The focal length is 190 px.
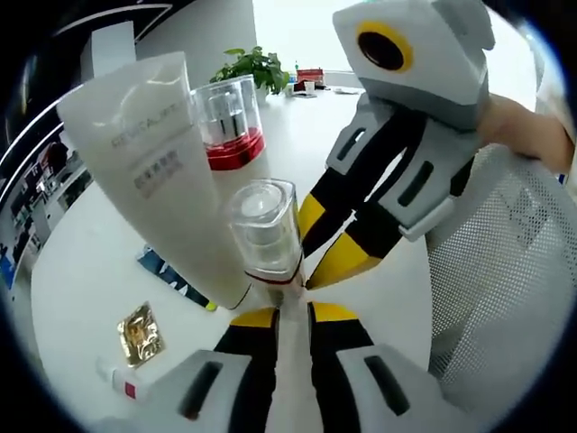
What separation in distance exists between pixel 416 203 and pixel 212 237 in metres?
0.10

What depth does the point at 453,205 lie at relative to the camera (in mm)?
63

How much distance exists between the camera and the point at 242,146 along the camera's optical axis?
10.0cm

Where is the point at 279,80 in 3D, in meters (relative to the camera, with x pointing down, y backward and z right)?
(-0.642, -0.739, -0.063)

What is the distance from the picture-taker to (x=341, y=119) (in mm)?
543

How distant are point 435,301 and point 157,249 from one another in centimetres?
22.9

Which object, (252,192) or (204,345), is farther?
(204,345)

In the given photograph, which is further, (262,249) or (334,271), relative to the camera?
(334,271)

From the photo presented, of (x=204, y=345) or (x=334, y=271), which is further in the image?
(x=204, y=345)

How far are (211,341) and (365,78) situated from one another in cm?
22.8

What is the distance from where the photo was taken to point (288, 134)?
0.45 m

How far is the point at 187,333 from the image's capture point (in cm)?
13.5

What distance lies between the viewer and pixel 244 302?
158 millimetres

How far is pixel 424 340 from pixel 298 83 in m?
1.36

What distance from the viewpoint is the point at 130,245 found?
0.714 feet

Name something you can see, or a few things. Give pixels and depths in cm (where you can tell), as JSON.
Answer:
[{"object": "white table", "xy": [81, 271]}, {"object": "small pump bottle", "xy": [264, 230], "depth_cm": 6.8}, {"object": "gold foil sachet", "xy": [140, 335]}, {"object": "white mesh basket", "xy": [505, 271]}]

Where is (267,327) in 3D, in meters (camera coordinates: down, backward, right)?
(0.054, -0.081, -0.012)

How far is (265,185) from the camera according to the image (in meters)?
0.08
